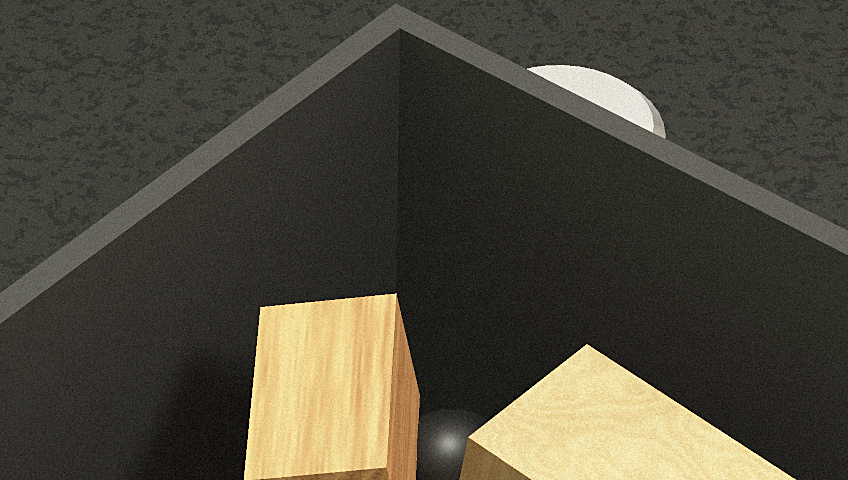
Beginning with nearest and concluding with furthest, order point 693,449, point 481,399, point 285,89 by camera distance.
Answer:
1. point 693,449
2. point 285,89
3. point 481,399

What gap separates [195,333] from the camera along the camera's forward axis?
110.6 cm

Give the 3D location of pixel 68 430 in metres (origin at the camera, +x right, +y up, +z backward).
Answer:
(-0.104, -0.056, -1.072)

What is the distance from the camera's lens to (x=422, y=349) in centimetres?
120.2

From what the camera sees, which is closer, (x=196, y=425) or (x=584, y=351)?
(x=584, y=351)

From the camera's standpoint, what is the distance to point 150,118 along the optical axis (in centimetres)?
135.9

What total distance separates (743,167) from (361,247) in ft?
0.745

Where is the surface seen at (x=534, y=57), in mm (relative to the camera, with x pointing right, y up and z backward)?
(42, 69, -1391)

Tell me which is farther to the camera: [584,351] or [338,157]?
[338,157]

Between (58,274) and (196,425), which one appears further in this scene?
(196,425)

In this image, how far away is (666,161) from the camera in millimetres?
1078

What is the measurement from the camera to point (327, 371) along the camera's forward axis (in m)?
1.034

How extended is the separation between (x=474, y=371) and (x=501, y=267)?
0.051 meters

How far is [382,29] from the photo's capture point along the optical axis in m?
1.124

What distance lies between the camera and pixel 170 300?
108.6 cm

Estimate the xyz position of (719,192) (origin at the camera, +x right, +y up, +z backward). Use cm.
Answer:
(8.6, 1.4, -106.9)

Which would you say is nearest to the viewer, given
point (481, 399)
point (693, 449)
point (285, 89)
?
point (693, 449)

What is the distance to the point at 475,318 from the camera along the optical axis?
1175mm

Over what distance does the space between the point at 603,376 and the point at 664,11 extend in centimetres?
39.3

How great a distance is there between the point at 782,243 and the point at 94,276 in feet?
0.652

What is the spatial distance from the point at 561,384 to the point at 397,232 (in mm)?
153

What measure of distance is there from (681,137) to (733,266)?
10.93 inches

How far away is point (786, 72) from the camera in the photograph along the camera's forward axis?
1.386m
